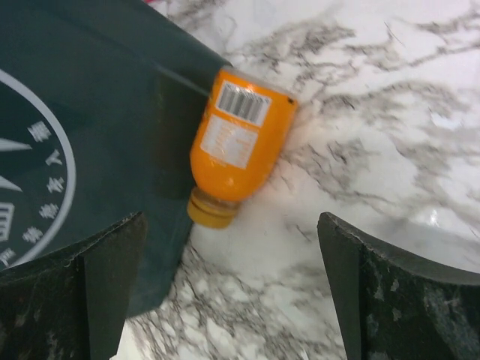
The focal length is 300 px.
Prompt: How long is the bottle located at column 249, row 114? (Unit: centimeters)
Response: 11.7 cm.

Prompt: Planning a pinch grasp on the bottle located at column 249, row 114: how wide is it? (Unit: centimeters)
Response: 6.1 cm.

